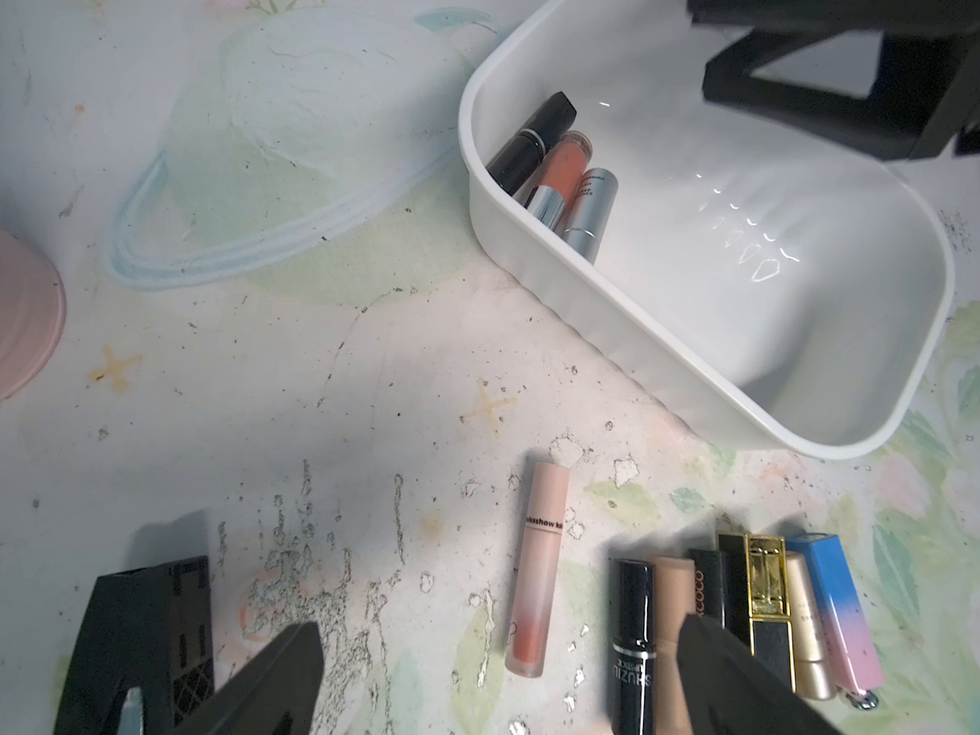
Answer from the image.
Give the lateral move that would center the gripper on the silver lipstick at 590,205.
right 5.3 centimetres

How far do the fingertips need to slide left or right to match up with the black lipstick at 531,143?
right 1.9 centimetres

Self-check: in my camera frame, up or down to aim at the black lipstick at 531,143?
up

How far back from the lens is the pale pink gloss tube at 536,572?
about 20.2 centimetres

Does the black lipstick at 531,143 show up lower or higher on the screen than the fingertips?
higher

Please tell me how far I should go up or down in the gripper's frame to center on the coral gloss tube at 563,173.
up 8.7 centimetres

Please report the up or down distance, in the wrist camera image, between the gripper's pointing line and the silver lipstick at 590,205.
up 7.1 centimetres

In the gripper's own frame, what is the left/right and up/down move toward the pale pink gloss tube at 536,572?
right 1.9 centimetres, then down 7.7 centimetres

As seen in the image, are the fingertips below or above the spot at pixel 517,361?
below

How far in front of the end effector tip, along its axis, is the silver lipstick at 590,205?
about 19.1 centimetres

